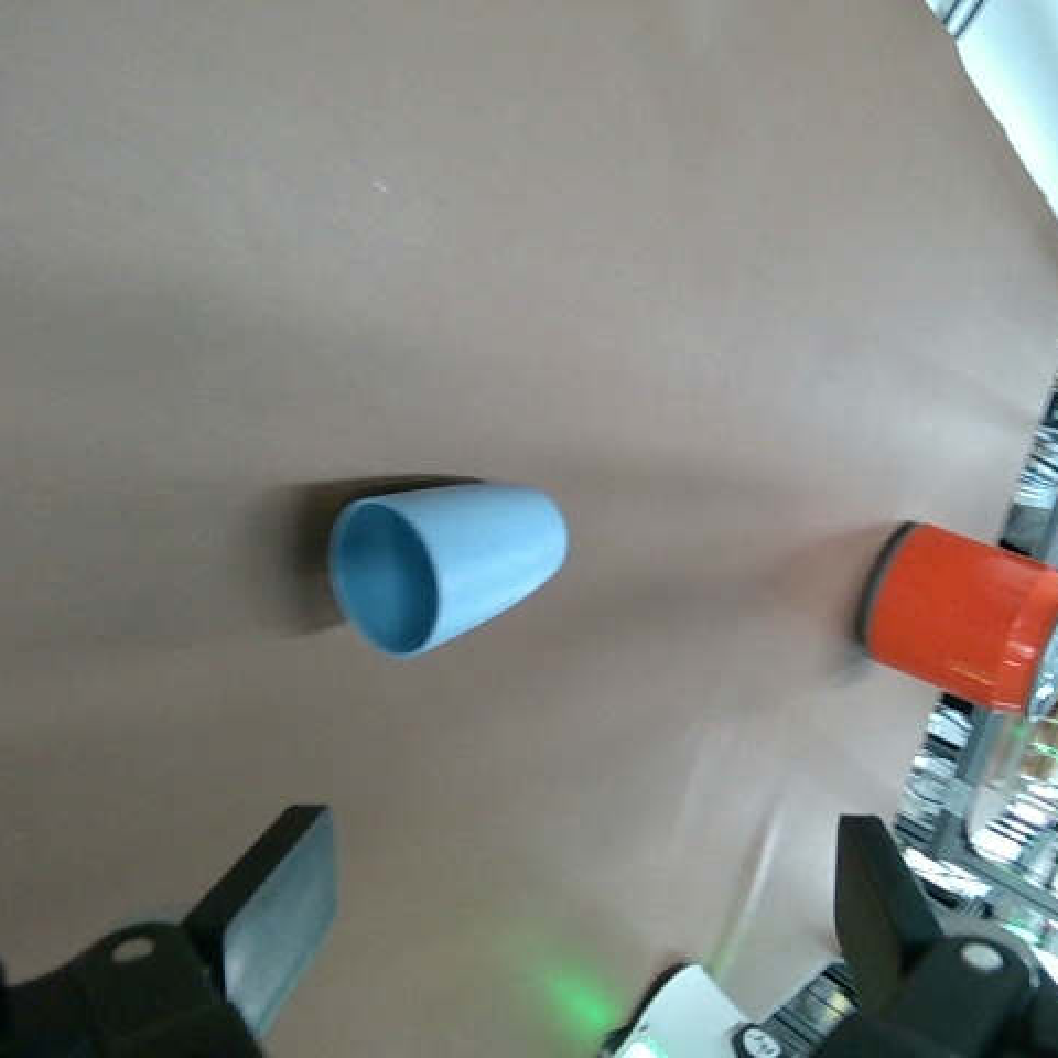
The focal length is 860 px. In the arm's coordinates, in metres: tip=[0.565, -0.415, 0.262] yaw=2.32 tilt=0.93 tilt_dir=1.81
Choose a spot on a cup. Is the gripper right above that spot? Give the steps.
Cup: at (404, 571)
Going straight down, the gripper lands at: (70, 497)
Gap right in the picture ≈ 0.120 m
Gap up in the picture ≈ -0.077 m
Picture right, in the arm's axes = (cos(yaw), sin(yaw)) = (cos(2.32), sin(2.32)) = (-0.681, 0.732)
Picture up, in the arm's axes = (-sin(yaw), cos(yaw)) = (-0.732, -0.681)
Move = gap right · picture right + gap up · picture up = 0.120 · (-0.681, 0.732) + (-0.077) · (-0.732, -0.681) = (-0.025, 0.140) m
New position = tip + move = (0.565, -0.415) + (-0.025, 0.140) = (0.540, -0.275) m
Distance to move = √((-0.025)² + 0.140²) = 0.142 m
Lined up (within 0.02 m)? 0.142 ≥ 0.02, so no
